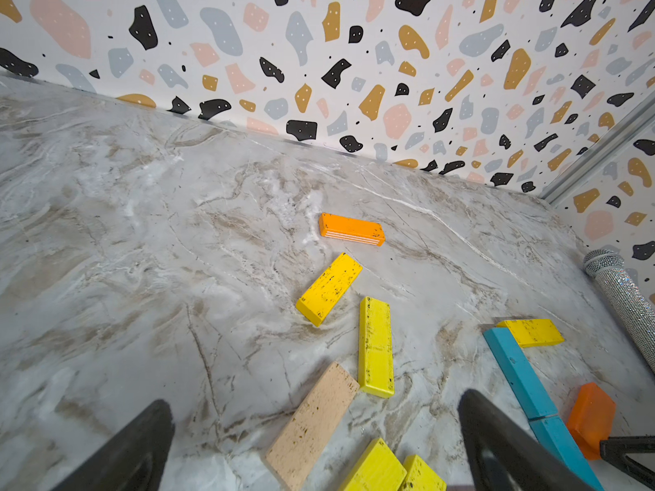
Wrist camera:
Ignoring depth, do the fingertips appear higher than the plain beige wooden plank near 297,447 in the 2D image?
yes
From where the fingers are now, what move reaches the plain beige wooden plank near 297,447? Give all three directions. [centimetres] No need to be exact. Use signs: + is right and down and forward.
-1, 11, 5
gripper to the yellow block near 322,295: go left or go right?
right
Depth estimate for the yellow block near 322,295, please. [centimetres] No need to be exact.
28
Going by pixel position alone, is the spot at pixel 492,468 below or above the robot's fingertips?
below
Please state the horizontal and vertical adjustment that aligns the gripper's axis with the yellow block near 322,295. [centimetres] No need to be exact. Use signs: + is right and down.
2, 7
